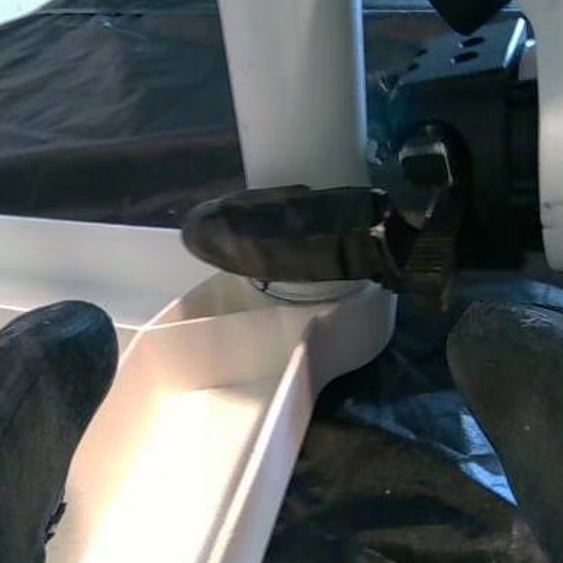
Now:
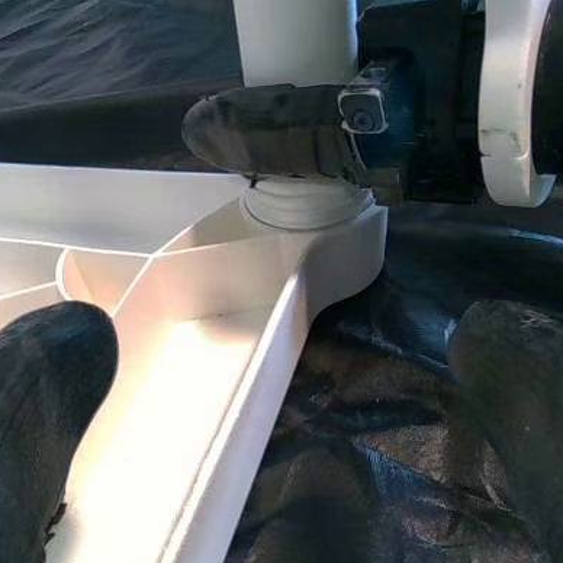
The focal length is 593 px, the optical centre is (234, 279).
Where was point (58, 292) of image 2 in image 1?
hidden
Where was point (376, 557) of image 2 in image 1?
out of view
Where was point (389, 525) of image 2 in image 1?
out of view
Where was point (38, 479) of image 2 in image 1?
on the gripper
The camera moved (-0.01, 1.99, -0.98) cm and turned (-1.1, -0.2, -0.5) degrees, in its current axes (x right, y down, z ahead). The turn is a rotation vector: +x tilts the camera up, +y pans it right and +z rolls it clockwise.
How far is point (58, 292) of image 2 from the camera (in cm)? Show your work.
Match in image 1: hidden, so can't triangulate
Depth: about 19.9 cm
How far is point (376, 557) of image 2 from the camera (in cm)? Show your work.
Match in image 1: out of view, so can't triangulate
Depth: about 13.5 cm
